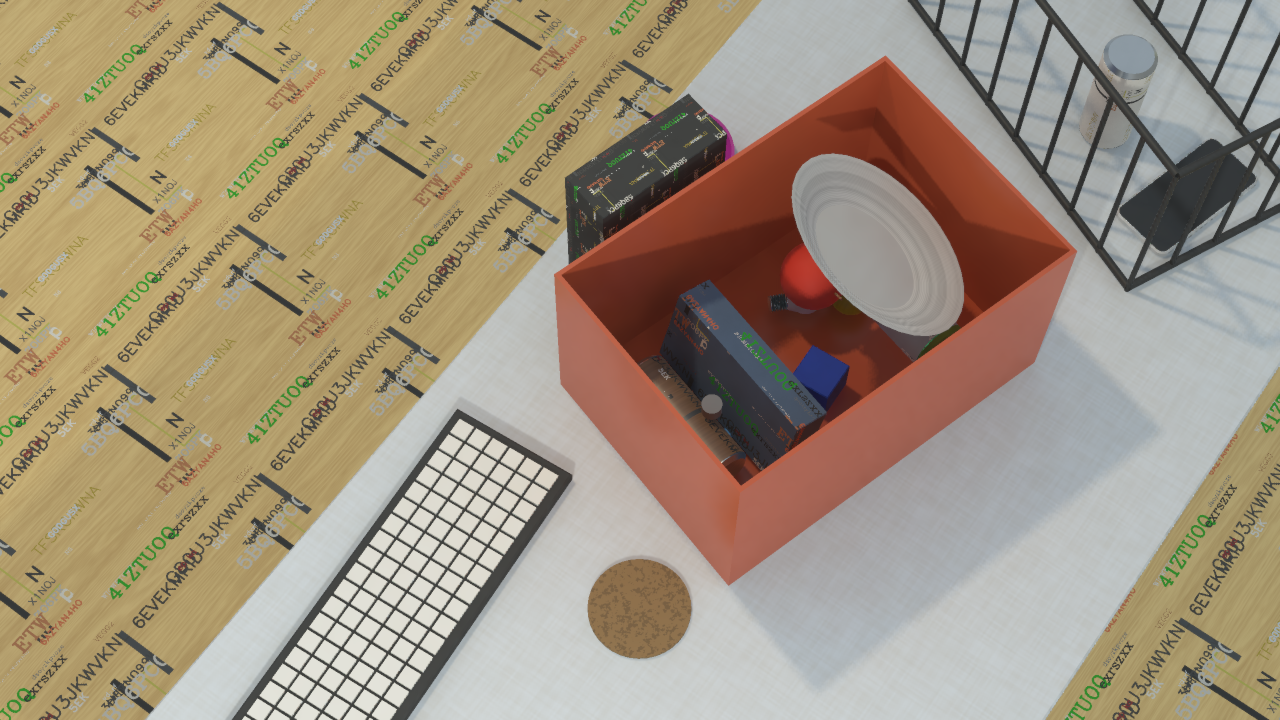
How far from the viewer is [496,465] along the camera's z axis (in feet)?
6.641

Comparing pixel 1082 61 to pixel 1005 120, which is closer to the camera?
pixel 1082 61

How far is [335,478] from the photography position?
2700 millimetres

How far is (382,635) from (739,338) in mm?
424

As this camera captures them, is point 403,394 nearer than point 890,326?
No

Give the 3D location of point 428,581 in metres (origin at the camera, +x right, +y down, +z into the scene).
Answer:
(-0.194, 0.203, 1.972)

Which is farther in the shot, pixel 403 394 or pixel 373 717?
pixel 403 394

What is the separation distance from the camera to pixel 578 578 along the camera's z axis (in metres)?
1.989

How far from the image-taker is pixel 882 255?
1960 millimetres

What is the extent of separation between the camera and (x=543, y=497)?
2008mm

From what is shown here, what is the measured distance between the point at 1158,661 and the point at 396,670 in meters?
1.081

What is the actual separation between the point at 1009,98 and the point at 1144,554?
0.511 meters

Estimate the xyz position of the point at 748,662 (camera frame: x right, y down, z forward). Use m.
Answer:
(0.098, 0.274, 1.954)

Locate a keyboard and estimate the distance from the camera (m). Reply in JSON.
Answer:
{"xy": [413, 581], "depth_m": 1.972}

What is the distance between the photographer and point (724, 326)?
6.546 feet

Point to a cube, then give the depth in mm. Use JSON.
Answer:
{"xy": [822, 376], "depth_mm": 2035}

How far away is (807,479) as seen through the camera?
6.200 feet

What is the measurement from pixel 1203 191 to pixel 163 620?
1345 mm

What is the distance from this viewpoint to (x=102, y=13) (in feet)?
9.883
